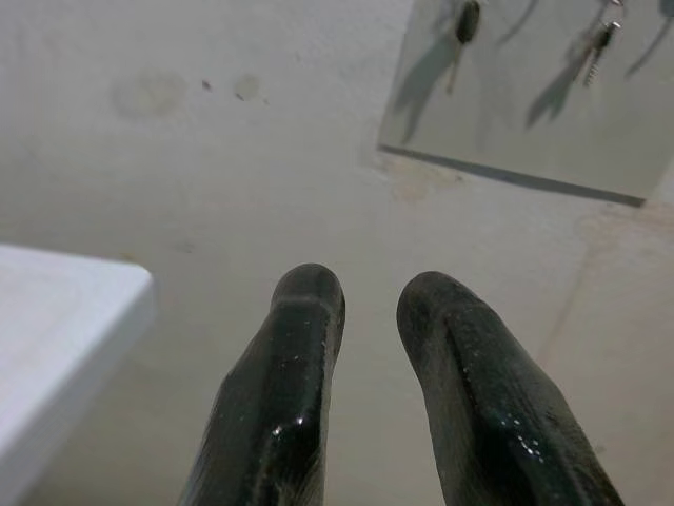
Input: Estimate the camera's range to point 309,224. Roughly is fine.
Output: 46 centimeters
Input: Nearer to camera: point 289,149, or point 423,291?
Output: point 423,291
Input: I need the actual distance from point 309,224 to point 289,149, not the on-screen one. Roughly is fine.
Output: 8 centimeters
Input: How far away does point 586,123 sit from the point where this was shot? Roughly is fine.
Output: 41 centimeters
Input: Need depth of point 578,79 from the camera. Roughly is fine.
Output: 39 centimeters
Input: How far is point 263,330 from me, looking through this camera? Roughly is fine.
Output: 7 centimeters
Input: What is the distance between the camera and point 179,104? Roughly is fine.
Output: 41 centimeters
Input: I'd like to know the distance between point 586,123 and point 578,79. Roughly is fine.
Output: 4 centimeters
